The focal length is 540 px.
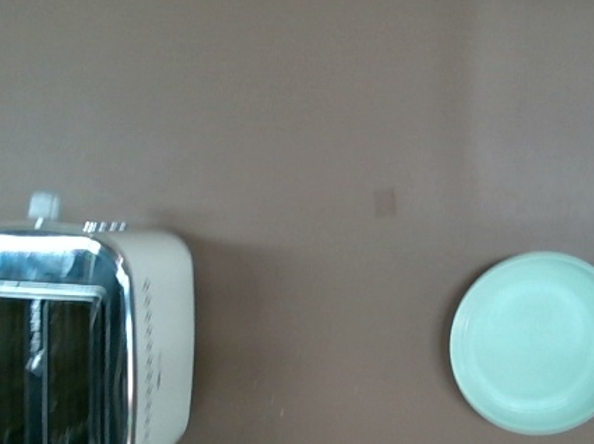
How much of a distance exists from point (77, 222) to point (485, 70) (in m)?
0.481

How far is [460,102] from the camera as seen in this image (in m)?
0.585

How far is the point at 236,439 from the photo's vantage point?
61.1 centimetres

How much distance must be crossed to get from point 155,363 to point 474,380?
0.335 meters

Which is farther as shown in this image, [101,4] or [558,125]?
[101,4]

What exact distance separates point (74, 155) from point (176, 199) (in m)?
0.123

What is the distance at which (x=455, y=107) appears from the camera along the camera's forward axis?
586 millimetres

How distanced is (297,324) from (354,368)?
0.081 m

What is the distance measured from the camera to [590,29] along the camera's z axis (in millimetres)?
571

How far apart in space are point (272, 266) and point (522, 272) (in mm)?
275

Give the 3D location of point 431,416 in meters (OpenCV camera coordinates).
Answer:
(0.153, 0.222, 0.587)

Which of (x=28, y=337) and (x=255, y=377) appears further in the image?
(x=255, y=377)

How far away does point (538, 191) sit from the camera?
0.576m

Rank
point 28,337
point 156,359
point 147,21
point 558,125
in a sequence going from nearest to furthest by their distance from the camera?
1. point 28,337
2. point 156,359
3. point 558,125
4. point 147,21

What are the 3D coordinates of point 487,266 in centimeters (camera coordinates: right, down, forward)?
(21.2, 4.9, 58.2)

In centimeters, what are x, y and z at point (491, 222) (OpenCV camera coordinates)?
(21.5, 0.0, 58.1)

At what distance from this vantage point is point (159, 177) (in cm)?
62.0

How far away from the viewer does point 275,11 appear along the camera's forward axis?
1.991 ft

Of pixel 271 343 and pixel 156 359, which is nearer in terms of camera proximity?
pixel 156 359

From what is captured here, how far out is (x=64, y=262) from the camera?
437 millimetres

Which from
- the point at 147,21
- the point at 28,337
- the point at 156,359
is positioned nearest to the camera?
the point at 28,337

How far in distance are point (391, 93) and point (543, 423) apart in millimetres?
401

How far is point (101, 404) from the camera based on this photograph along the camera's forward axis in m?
0.439
